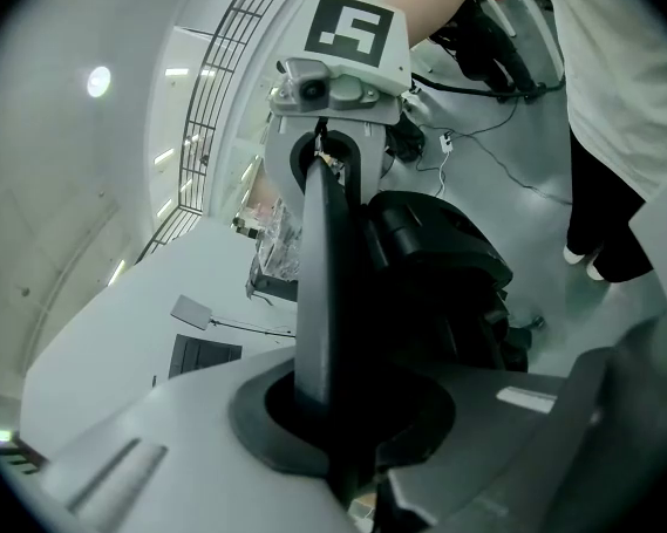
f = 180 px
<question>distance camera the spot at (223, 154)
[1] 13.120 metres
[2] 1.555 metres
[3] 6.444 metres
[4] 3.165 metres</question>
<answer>[4]</answer>
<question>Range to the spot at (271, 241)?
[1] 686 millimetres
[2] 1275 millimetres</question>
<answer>[2]</answer>
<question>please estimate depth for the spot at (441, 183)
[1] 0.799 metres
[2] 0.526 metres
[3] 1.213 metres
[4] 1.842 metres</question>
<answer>[3]</answer>
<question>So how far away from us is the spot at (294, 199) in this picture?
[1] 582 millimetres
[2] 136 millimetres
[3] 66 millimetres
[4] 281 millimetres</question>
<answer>[2]</answer>
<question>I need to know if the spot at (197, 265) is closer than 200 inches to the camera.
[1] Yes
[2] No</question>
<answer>[1]</answer>
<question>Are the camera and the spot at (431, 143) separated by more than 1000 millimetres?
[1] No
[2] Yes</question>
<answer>[2]</answer>
